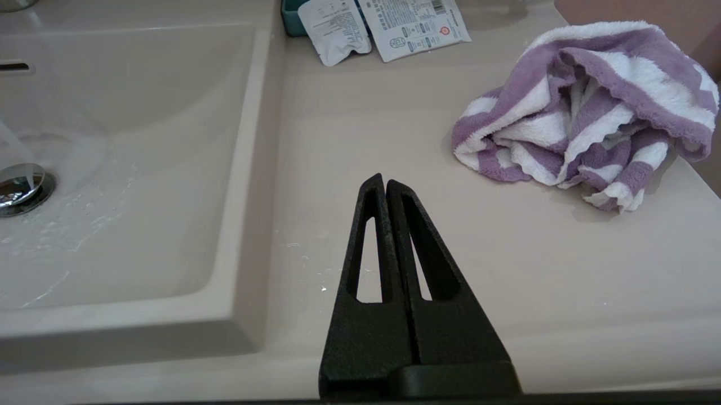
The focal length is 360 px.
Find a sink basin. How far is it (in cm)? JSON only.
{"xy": [138, 103], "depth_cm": 40.4}
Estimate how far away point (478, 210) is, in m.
0.286
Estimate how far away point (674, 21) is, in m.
0.517
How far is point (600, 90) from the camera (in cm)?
27.3
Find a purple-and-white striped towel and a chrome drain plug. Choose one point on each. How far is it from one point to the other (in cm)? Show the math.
Purple-and-white striped towel: pixel (606, 97), depth ≈ 27.0 cm
Chrome drain plug: pixel (23, 193), depth ≈ 36.3 cm
Offset in the image plane ≈ 54.6 cm
Depth offset = 36.3 - 27.0 = 9.3 cm
Straight-line distance = √(offset in the image plane² + depth offset²) = √(54.6² + 9.3²) = 55.4 cm
